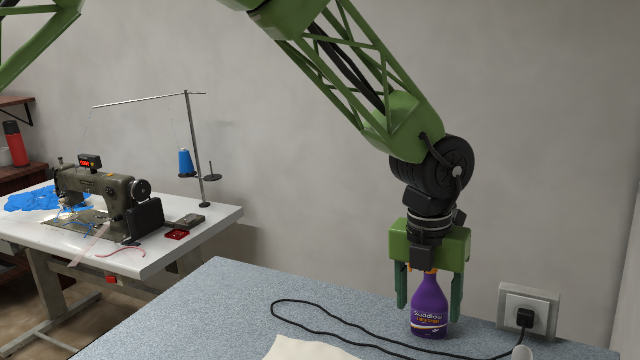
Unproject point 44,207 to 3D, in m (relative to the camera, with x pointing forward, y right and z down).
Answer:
(2.095, -1.246, 0.124)

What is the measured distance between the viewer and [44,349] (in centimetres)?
235.0

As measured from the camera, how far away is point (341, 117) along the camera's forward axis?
5.636ft

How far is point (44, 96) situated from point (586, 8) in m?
2.589

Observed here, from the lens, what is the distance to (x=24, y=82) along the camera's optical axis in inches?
102.27

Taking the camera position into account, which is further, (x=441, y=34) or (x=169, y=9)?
(x=169, y=9)

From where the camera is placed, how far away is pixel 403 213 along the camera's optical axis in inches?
68.03

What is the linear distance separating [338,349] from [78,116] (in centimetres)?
209.4

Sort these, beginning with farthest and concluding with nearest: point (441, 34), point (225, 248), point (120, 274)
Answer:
point (225, 248) → point (120, 274) → point (441, 34)

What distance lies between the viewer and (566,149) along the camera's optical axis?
4.565 feet

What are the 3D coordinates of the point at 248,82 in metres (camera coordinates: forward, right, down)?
(1.866, -0.288, -0.393)

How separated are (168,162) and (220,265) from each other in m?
1.020

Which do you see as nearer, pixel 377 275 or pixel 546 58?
pixel 546 58

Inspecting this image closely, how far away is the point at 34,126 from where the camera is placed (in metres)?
2.695

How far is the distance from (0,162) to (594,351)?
2965mm

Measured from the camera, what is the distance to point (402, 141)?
1.849 feet

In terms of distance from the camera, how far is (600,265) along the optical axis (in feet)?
4.775

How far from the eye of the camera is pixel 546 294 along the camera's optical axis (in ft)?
3.186

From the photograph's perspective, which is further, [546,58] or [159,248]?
[159,248]

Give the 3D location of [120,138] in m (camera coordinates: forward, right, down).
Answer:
(2.362, -1.018, -0.212)

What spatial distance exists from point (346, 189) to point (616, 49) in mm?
977

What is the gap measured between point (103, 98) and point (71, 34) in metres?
0.339

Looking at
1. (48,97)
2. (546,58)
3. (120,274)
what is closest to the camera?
(546,58)
